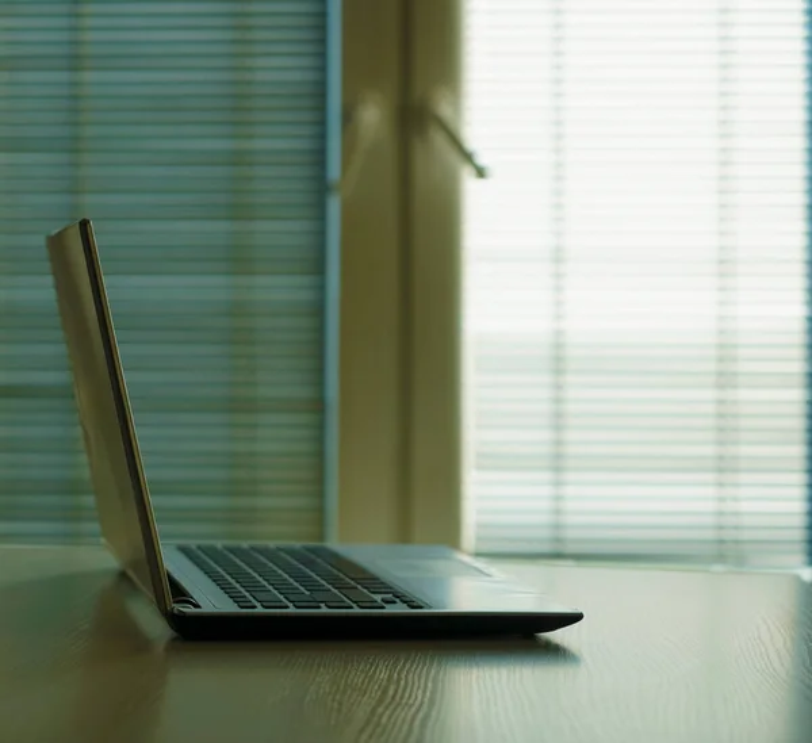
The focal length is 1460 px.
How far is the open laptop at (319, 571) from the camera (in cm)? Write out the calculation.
Edges: (53, 232), (555, 629)
Actual span ≈ 35.5 cm
Apparent span = √((555 - 53)² + (629 - 232)²) = 640 px
Distance = focal length · actual span / apparent span = 1460 · 35.5 / 640 = 81.0 cm
